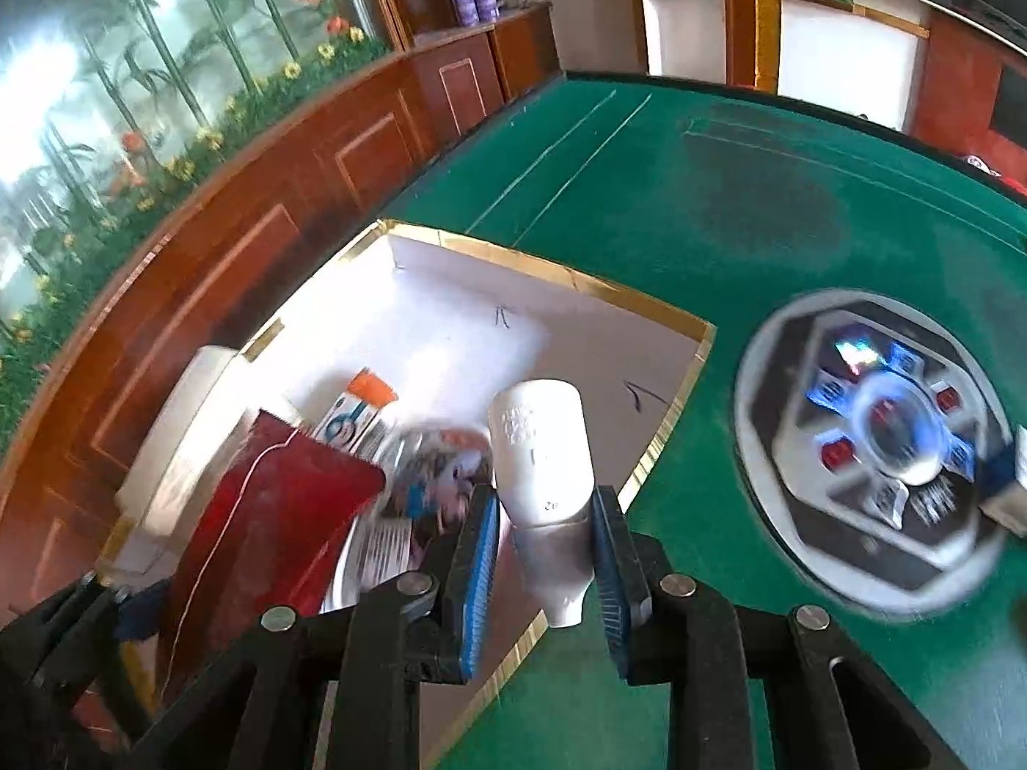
Across, is the white tube-like bottle at pixel 543,469 bigger than 1 cm?
[A] Yes
[B] No
-> [A] Yes
Report the point-to-point distance between the red pouch at pixel 266,542 and the white tube-like bottle at pixel 543,469.
[A] 10 cm
[B] 18 cm
-> [A] 10 cm
